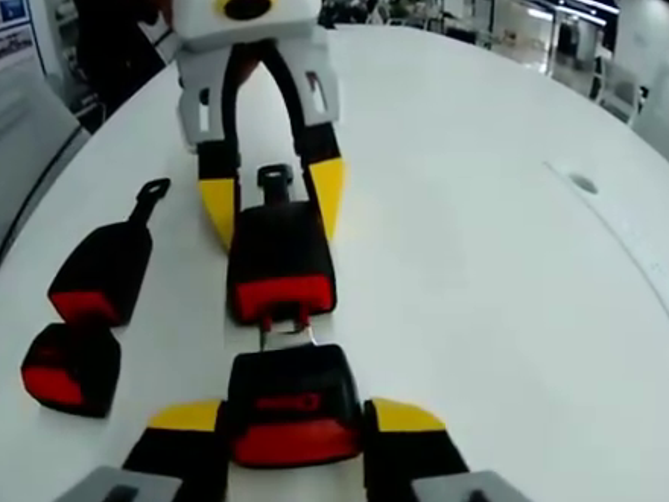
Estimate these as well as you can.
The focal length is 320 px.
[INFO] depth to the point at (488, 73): 61.4 cm.
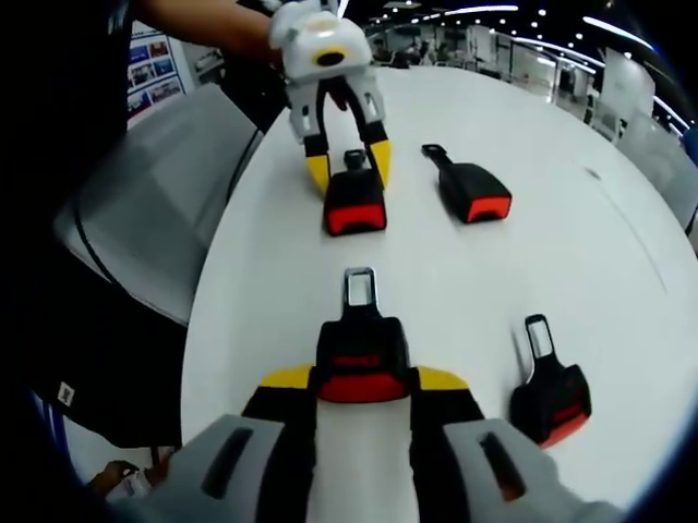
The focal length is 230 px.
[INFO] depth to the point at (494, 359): 11.8 cm.
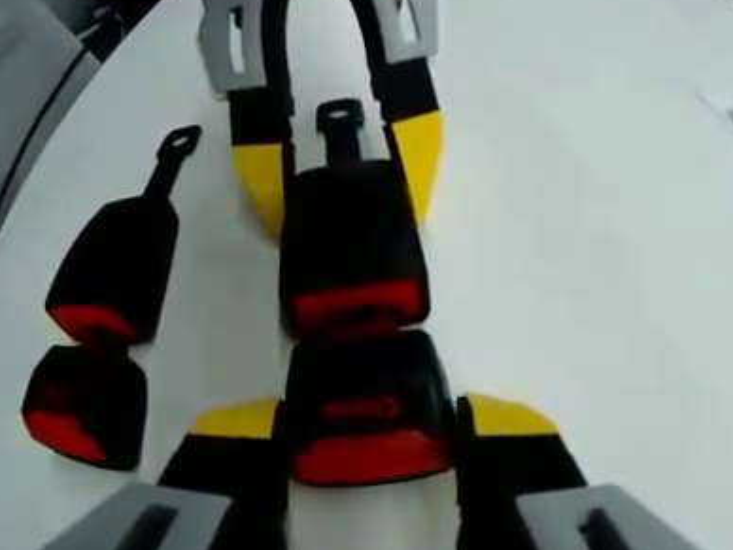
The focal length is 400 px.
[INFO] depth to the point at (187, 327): 15.9 cm.
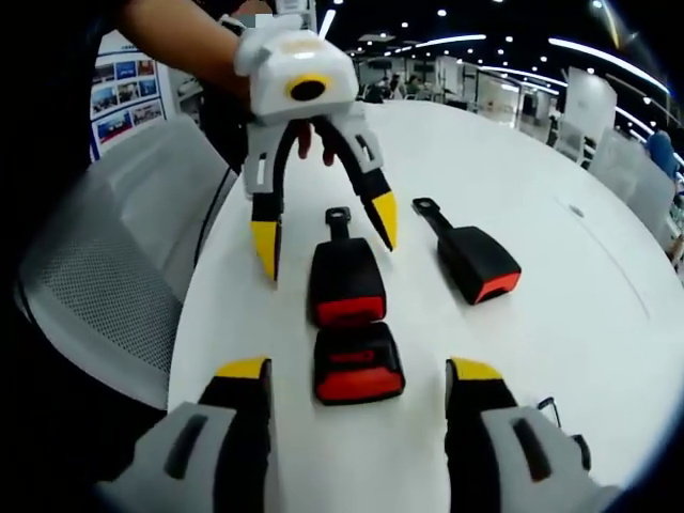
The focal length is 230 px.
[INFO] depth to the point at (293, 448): 9.8 cm.
